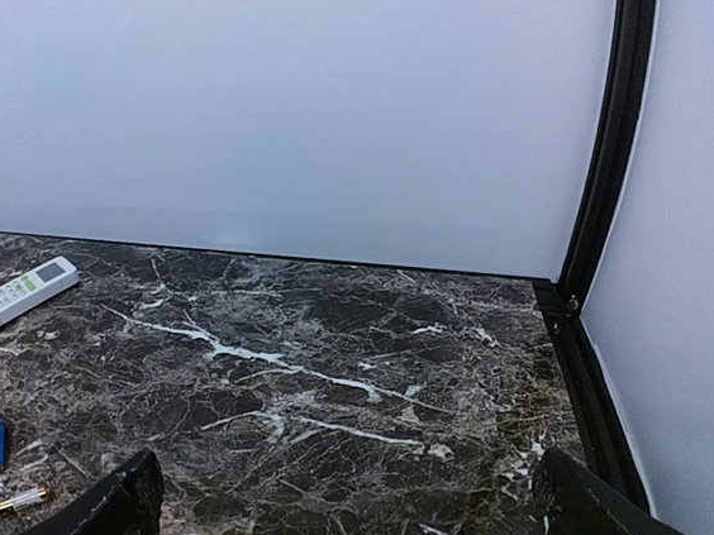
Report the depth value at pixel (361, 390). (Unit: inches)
12.1 in.
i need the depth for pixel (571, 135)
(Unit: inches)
15.3 in.
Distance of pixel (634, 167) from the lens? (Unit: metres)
0.358 m.
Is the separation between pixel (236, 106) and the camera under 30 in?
Yep.
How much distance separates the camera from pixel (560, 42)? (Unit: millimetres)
344 mm.
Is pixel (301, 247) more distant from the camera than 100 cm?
Nope.
